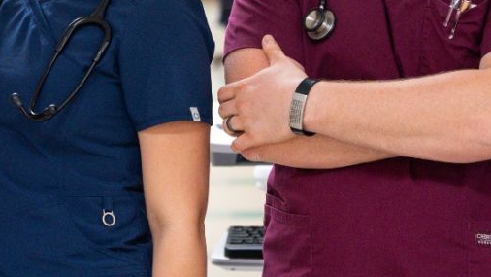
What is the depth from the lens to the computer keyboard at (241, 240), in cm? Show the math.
Opposite edges: (224, 243), (263, 243)
True size across the line of sight ≈ 7.5 cm
Apparent size = 263 − 224 = 39 px
Focal length ≈ 1180 px
Depth = focal length × true size / apparent size = 1180 × 7.5 / 39 = 226.9 cm
